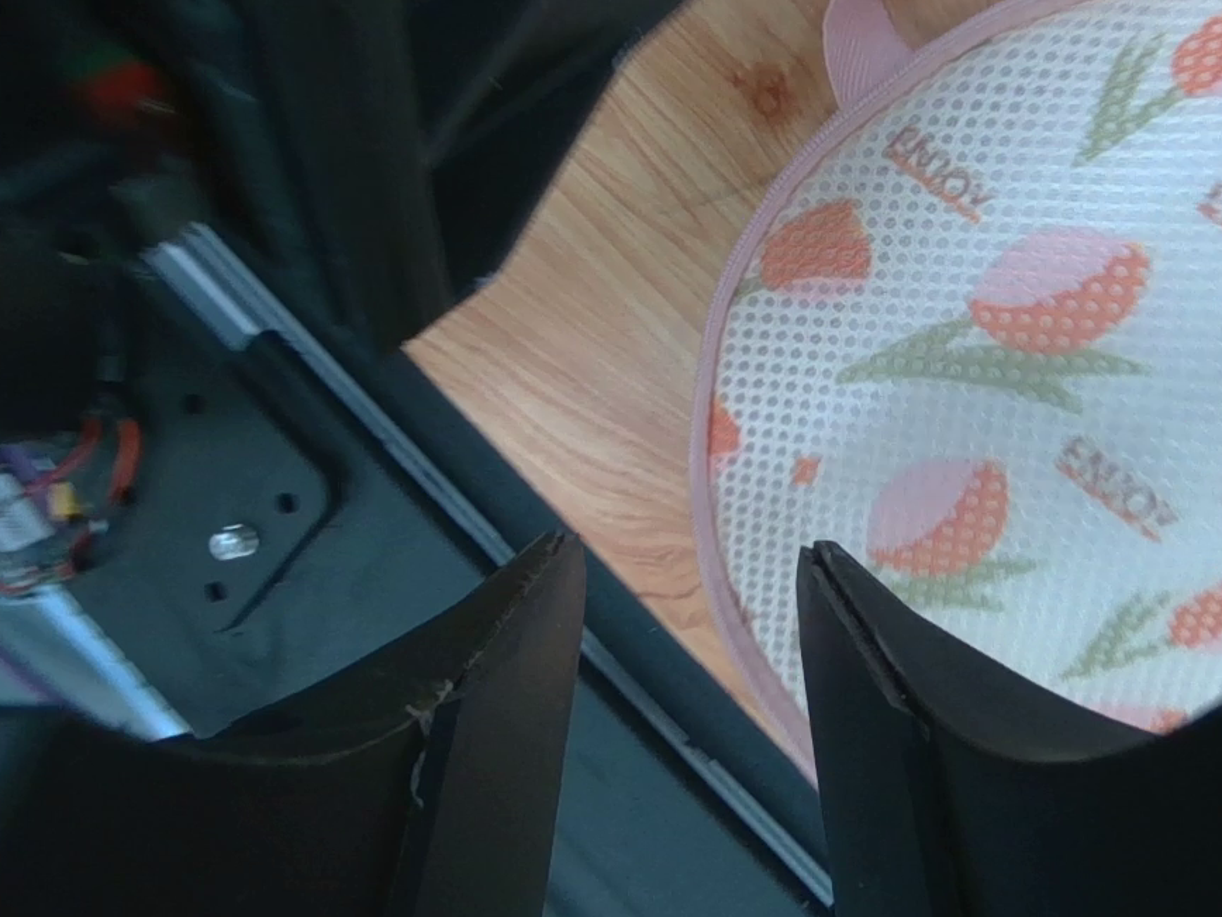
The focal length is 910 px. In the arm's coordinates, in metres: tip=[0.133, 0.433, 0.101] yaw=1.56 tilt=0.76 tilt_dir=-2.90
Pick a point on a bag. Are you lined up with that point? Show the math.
Bag: at (1174, 330)
Where the gripper would land if lowered straight down: (728, 510)
Error right in the picture ≈ 0.080 m
Error up in the picture ≈ 0.037 m
Picture right, in the arm's axes = (cos(yaw), sin(yaw)) = (cos(1.56), sin(1.56)) = (0.011, 1.000)
Picture up, in the arm's axes = (-sin(yaw), cos(yaw)) = (-1.000, 0.011)
Move = error right * picture right + error up * picture up = 0.080 * (0.011, 1.000) + 0.037 * (-1.000, 0.011) = (-0.036, 0.080) m
New position = tip + move = (0.133, 0.433) + (-0.036, 0.080) = (0.097, 0.513) m
Distance to move = sqrt((-0.036)^2 + 0.080^2) = 0.088 m
Lined up (within 0.02 m)? 0.088 >= 0.02, so no
